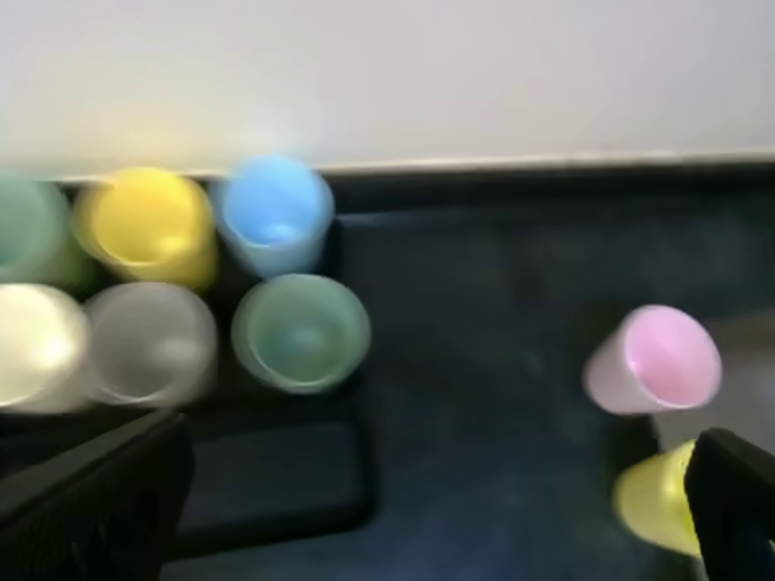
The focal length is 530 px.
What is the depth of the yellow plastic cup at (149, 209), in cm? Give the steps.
Actual span ≈ 7.7 cm
Edges: (140, 280), (155, 170)
Apparent span = √((155 - 140)² + (280 - 170)²) = 111 px
Distance = focal length × actual span / apparent span = 530 × 7.7 / 111 = 36.8 cm
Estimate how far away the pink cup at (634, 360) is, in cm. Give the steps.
Actual span ≈ 9.8 cm
Edges: (587, 363), (717, 355)
Apparent span = √((717 - 587)² + (363 - 355)²) = 130 px
Distance = focal length × actual span / apparent span = 530 × 9.8 / 130 = 40.0 cm
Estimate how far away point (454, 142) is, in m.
0.405
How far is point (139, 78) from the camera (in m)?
0.295
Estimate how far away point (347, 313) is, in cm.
35.6
